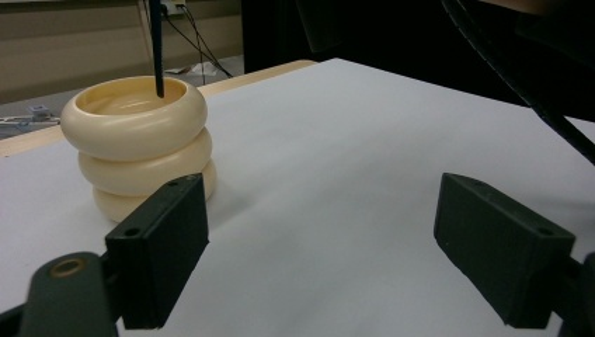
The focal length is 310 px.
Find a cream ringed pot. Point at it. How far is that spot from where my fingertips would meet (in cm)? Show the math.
Where the fingertips would meet: pixel (323, 188), depth ≈ 11.4 cm
Cream ringed pot: pixel (136, 134), depth ≈ 20.2 cm
Ahead = object depth - fingertip depth = 20.2 - 11.4 = 8.8 cm
Right of the fingertips ≈ -11.7 cm
Down from the fingertips ≈ -3.1 cm
Distance = √(ahead² + right² + down²) = √(8.8² + (-11.7)² + (-3.1)²) = 15.0 cm
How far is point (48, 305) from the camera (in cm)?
4.9
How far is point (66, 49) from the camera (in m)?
1.30
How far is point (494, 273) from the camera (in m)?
0.08
